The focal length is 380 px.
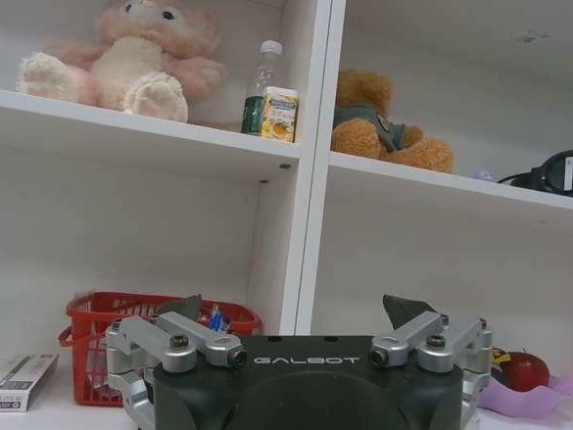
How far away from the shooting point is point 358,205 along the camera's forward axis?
0.749 metres

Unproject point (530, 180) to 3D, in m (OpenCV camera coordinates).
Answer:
(0.439, -0.062, 0.700)

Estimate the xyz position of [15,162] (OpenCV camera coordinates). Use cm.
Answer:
(-43.1, -8.4, 59.1)

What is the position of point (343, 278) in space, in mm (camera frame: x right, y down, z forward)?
(107, 121, 735)

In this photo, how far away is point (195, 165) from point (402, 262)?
450 mm

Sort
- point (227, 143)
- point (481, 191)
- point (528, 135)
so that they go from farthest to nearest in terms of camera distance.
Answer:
point (528, 135), point (481, 191), point (227, 143)

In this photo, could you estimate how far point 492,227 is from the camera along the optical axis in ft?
2.720

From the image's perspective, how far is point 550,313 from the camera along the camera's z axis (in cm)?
86.4

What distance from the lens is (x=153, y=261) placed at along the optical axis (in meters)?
0.638

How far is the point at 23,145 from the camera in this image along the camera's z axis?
0.564 m

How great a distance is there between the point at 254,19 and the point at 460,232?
594 mm

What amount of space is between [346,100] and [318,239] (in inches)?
11.84

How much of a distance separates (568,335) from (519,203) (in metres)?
0.498

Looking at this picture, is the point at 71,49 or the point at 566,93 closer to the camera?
the point at 71,49

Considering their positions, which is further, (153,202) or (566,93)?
(566,93)

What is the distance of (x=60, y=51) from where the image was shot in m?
0.523

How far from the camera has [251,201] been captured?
0.689 metres

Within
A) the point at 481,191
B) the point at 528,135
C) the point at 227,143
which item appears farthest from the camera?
the point at 528,135

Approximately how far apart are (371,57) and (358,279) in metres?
0.446

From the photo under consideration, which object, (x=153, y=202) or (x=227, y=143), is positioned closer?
(x=227, y=143)

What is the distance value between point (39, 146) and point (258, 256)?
0.372 metres

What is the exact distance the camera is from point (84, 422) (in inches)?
16.49

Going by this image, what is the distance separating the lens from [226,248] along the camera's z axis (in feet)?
2.206
